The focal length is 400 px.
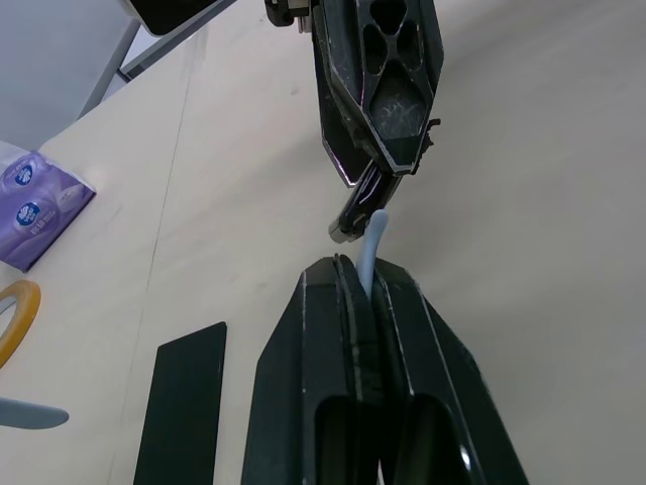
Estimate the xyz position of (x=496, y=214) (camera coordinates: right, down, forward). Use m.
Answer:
(0.078, -0.011, 0.174)

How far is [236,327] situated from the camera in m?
0.225

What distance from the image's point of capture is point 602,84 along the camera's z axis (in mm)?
183

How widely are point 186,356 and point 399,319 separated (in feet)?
0.651

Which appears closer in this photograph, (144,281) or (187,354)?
(187,354)

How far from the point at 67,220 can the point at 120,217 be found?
0.349ft

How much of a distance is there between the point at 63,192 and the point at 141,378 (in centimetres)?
29.5

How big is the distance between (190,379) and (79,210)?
1.077ft

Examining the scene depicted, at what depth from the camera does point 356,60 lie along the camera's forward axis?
0.087 metres

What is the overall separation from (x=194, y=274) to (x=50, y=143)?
643 mm

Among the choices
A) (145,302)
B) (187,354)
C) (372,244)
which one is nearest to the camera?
(372,244)

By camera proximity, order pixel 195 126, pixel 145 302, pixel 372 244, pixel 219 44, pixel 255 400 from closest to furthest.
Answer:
pixel 255 400, pixel 372 244, pixel 145 302, pixel 195 126, pixel 219 44

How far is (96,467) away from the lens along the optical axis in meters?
0.223

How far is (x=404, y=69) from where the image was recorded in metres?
0.089

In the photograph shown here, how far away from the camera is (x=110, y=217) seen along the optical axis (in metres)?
0.403

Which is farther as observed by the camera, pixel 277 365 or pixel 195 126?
pixel 195 126

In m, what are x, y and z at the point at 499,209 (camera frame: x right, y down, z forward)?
(0.080, -0.013, 0.175)

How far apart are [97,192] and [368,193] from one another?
0.464 m

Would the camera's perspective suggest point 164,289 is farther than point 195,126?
No

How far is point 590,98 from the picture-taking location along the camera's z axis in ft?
0.595

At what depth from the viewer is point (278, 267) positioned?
0.234m

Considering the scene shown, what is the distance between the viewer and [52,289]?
384 millimetres

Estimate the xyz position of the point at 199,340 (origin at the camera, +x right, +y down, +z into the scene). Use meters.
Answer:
(-0.072, 0.060, 0.234)
